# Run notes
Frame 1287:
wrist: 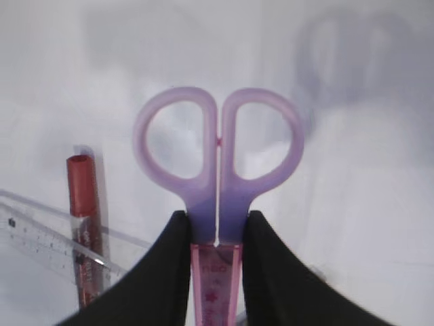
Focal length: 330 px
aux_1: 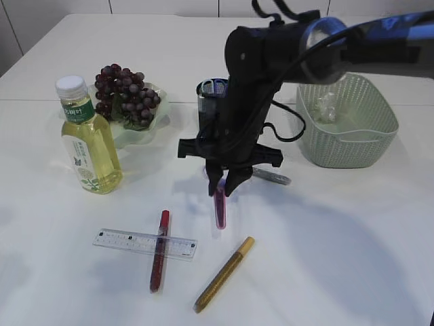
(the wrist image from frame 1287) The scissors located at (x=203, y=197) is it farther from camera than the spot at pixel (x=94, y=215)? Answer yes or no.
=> no
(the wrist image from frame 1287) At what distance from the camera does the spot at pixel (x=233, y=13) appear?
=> around 143 mm
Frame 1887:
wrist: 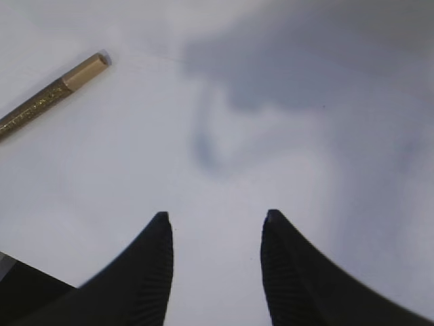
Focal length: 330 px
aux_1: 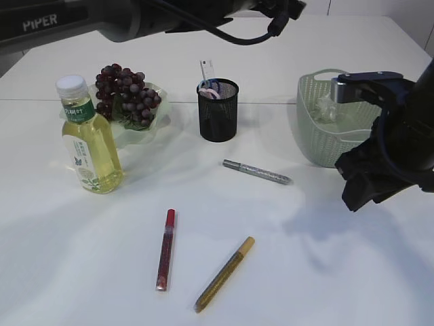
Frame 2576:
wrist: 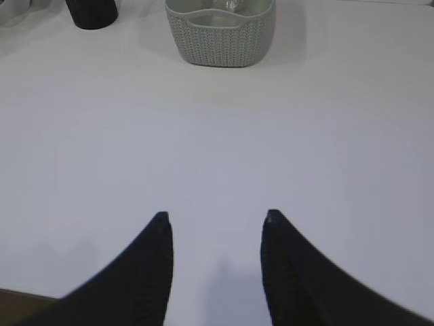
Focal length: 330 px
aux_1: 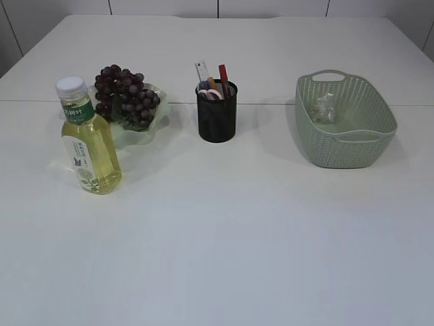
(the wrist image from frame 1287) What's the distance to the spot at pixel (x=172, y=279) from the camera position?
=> around 76 mm
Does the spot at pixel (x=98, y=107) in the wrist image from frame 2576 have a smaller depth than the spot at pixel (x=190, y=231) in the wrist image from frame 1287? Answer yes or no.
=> no
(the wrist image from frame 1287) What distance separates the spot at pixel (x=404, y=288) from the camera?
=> around 174 mm
